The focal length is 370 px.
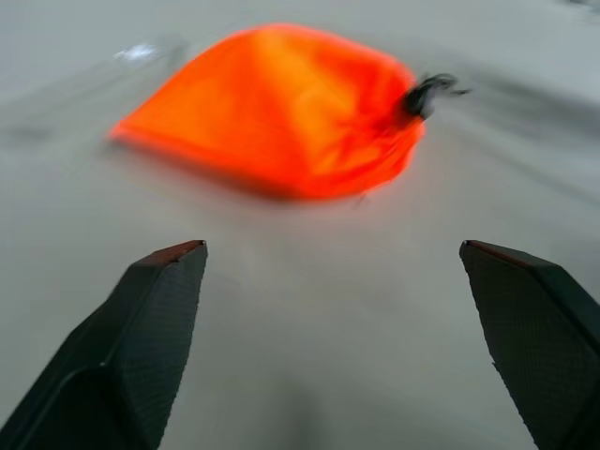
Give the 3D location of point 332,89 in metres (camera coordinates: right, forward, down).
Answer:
(0.023, 0.257, -0.095)

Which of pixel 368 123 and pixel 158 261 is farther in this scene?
pixel 368 123

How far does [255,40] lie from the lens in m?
0.255

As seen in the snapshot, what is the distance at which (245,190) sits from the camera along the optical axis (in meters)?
0.213

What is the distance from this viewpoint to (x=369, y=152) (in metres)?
0.238

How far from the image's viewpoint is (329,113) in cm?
24.5

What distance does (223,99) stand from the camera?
24.0 cm

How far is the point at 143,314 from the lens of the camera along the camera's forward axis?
0.063 m

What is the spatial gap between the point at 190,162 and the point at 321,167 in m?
0.078

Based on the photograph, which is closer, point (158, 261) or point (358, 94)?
point (158, 261)

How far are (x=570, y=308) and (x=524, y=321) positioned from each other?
0.44 inches

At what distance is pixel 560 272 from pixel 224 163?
181mm

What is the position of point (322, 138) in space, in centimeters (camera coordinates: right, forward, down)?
(1.4, 23.2, -5.5)

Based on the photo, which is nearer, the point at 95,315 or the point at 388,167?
the point at 95,315

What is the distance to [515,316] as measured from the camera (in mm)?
76

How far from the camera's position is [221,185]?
21.3 cm

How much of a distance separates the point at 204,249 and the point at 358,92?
20.1cm
